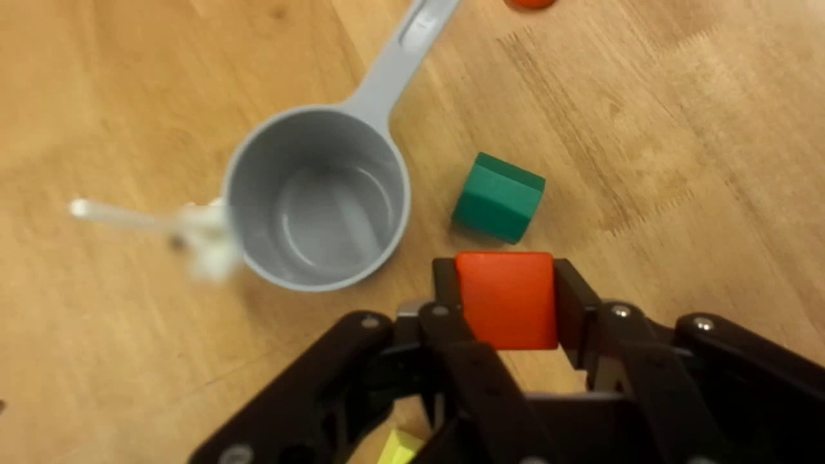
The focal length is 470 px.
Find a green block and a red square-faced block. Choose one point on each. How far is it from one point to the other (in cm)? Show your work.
Green block: pixel (499, 198), depth: about 23.4 cm
Red square-faced block: pixel (505, 279), depth: about 15.7 cm
Gap in the image plane: about 3.5 cm
Depth gap = 23.4 - 15.7 = 7.7 cm
Straight-line distance = sqrt(gap in the image plane^2 + depth gap^2) = sqrt(3.5^2 + 7.7^2) = 8.5 cm
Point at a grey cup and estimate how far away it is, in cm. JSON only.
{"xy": [316, 184], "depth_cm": 27.1}
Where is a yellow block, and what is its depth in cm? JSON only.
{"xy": [410, 445], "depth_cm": 23.9}
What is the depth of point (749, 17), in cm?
28.5
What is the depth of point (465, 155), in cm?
27.7
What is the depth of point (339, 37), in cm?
28.8
